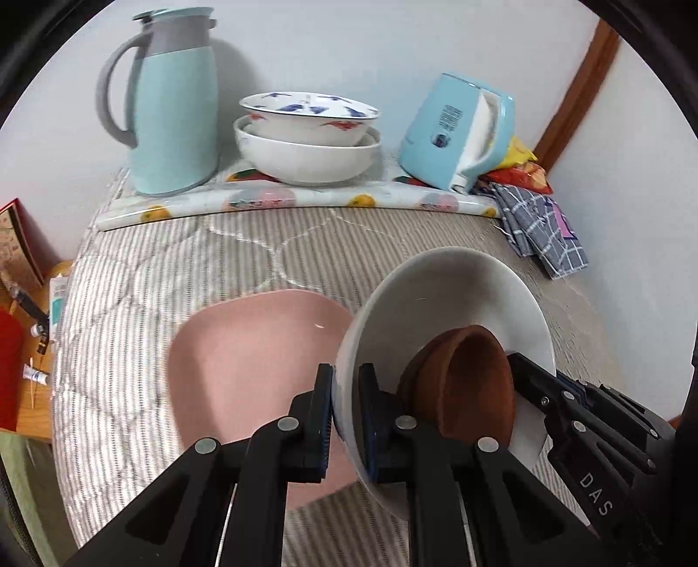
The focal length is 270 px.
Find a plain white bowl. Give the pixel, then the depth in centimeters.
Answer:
(305,158), 24.6 centimeters

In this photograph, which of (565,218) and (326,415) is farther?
(565,218)

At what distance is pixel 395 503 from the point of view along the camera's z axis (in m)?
0.07

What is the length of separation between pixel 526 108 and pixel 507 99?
34.7 cm

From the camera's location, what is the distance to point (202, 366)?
0.543ft

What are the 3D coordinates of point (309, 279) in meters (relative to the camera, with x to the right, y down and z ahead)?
(-0.033, -0.022, 0.250)

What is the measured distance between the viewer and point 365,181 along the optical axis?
343mm

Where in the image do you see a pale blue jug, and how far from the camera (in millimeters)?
(174, 109), 182 millimeters

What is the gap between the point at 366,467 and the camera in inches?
2.83

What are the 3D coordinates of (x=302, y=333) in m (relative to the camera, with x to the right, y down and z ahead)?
(-0.033, 0.023, 0.202)

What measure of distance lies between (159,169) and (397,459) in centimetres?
34.5

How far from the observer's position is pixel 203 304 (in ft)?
0.69

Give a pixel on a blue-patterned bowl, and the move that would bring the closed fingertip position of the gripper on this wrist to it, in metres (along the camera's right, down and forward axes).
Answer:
[309,116], offset (-0.034, -0.219, 0.085)

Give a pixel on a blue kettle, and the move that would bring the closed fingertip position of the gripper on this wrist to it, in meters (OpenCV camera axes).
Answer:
(453, 130), offset (0.162, -0.292, 0.184)

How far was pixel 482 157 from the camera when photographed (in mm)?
302

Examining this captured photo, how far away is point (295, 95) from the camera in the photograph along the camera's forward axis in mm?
311

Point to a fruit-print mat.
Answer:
(279, 201)

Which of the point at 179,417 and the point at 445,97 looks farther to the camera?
the point at 445,97

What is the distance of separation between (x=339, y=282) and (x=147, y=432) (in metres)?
0.21

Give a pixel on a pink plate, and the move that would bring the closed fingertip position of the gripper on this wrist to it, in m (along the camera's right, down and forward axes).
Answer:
(244, 349), offset (-0.073, -0.001, 0.055)

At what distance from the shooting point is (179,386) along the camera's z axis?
0.14 meters

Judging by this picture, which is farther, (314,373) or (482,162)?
(482,162)

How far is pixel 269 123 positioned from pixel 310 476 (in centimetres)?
29.7
